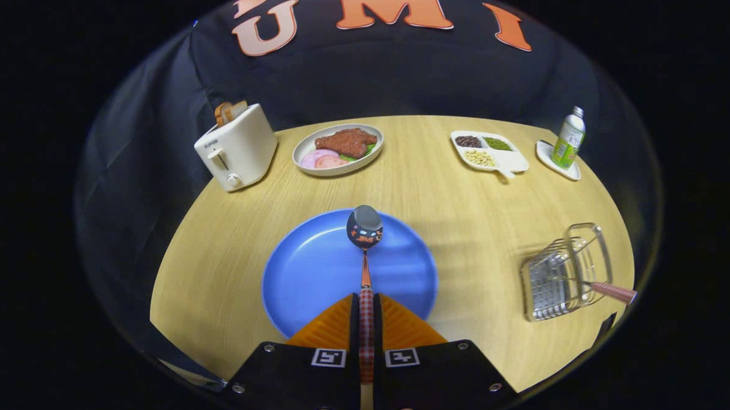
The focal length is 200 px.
| the blue plate distance from viewpoint | 238mm |
| point x=266, y=157 depth from viewpoint | 434mm |
| Euclidean point x=393, y=319–point x=244, y=265 | 263mm |
| wooden worktop in frame | 1 |
